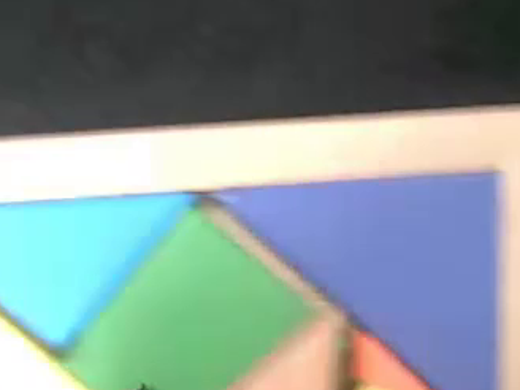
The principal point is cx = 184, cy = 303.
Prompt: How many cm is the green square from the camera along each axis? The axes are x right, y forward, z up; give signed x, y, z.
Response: (0.3, 12.5, -0.1)

